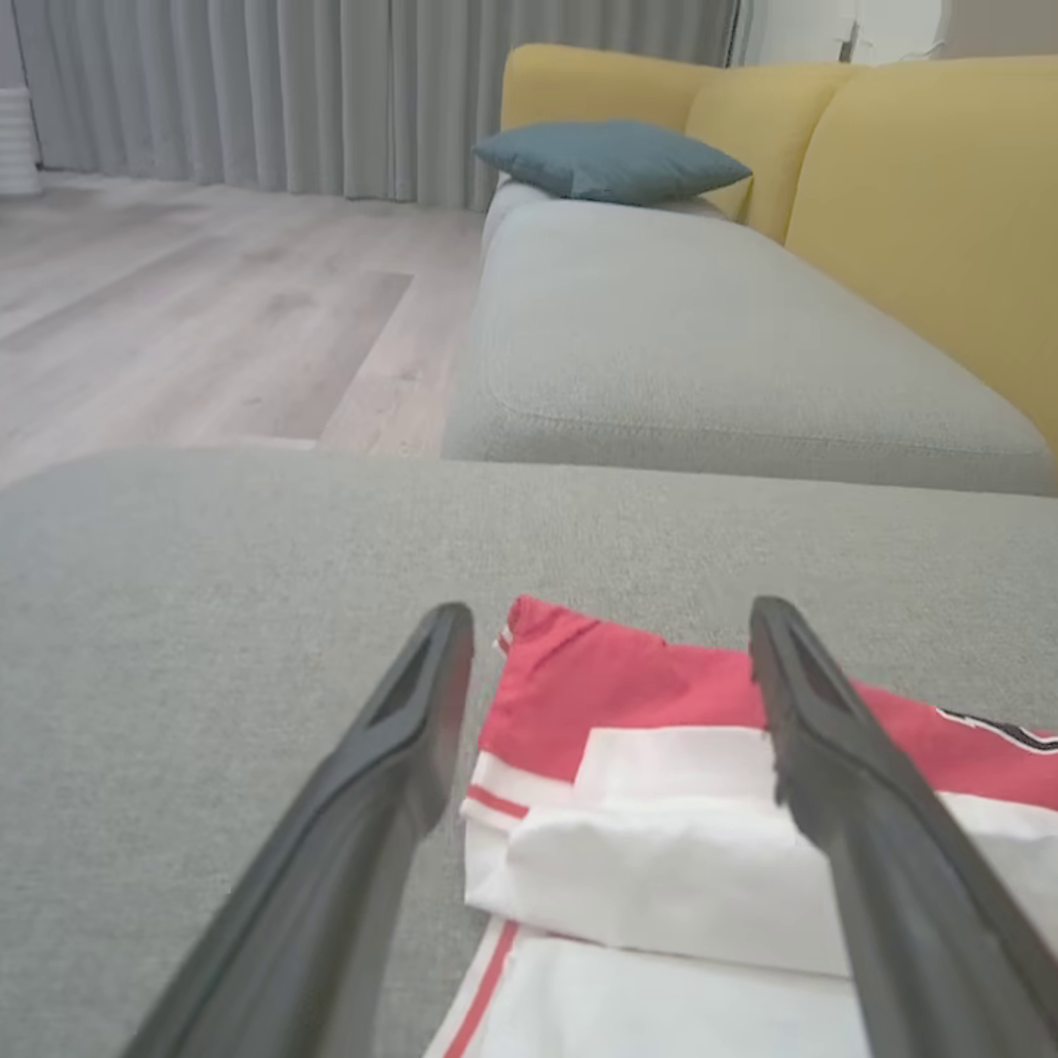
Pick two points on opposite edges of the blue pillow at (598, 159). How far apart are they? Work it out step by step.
Physical size ≈ 64.7 cm
Edges: (477, 147), (751, 175)
Apparent size = √((751 − 477)² + (175 − 147)²) = 275 px
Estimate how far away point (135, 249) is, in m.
2.12
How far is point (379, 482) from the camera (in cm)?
38.0
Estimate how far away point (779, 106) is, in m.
1.56
